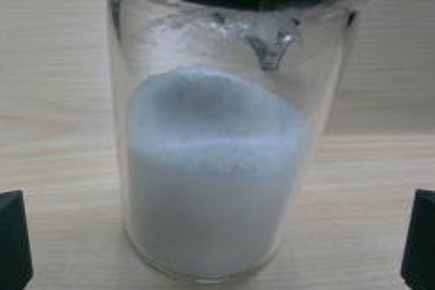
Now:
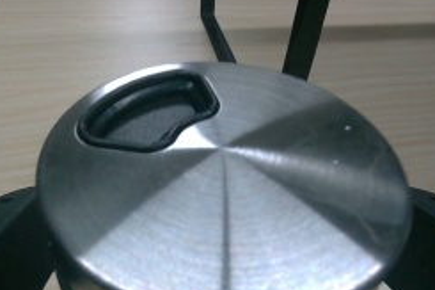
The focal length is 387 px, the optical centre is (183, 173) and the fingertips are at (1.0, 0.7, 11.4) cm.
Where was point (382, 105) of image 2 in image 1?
[388, 41]
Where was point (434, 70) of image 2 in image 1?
out of view
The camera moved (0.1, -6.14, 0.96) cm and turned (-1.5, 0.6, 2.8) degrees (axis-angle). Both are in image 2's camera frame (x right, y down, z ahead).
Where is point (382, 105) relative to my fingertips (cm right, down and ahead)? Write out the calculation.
Same point in image 1: (388, 41)
Lens distortion: small
Without the rotation = (388, 41) rotated by (1.5, -0.6, -2.8) degrees = (378, 20)
Parallax in y = 20 - 105 = -85 px
Pixels from centre = 20 - 173 = -153 px
Depth = (focal length × move down - pixels from centre × move ahead) / parallax = (387 × (-6.14) - (-153) × 0.96) / (-85) = (-2376.18 - (-146.88)) / (-85) = -2229.3 / (-85) = 26.2 cm
Right of the camera = (x - centre x) × depth / focal length = (382 - 183) × 26.2 / 387 = 13.5 cm
Down from the camera = (y - centre y) × depth / focal length = (105 - 173) × 26.2 / 387 = -4.6 cm
From the fingertips = (right, down, depth) - fingertips = (13.5, -4.6, 26.2) - (1.0, 0.7, 11.4) = (12.5, -5.3, 14.8) cm
Would the fingertips close on that exact spot? no
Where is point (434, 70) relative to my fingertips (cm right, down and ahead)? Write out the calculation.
Same point in image 1: out of view, so can't triangulate
Estimated depth ≈ 29.1 cm
Right of the camera ≈ 19.1 cm
Down from the camera ≈ -7.8 cm
From the fingertips = (right, down, depth) - fingertips = (19.1, -7.8, 29.1) - (1.0, 0.7, 11.4) = (18.1, -8.5, 17.7) cm
Would the fingertips close on that exact spot? no
